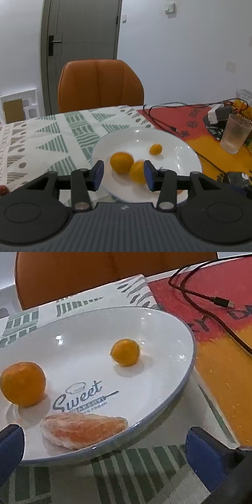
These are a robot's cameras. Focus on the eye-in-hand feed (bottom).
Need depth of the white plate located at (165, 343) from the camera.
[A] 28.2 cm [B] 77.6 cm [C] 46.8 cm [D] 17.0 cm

[A] 28.2 cm

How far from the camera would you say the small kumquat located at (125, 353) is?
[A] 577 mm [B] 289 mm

[B] 289 mm

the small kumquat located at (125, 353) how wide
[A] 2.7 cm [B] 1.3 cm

[A] 2.7 cm

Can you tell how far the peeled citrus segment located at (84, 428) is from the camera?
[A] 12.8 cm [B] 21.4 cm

[B] 21.4 cm

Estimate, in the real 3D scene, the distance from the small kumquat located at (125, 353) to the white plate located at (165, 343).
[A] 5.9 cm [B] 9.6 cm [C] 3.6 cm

[C] 3.6 cm

